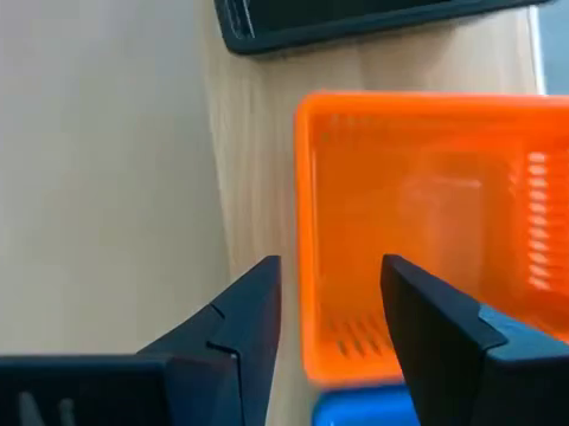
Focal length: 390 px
Which is closer to the camera if you compare the spot at (448, 333) and the spot at (385, 49)? The spot at (448, 333)
Next, the distance between the spot at (98, 288) and the spot at (184, 285). (Unit: m) Roughly 0.051 m
Compute the depth of the spot at (324, 257) in camera coordinates. (Unit: m) Roughly 0.215 m
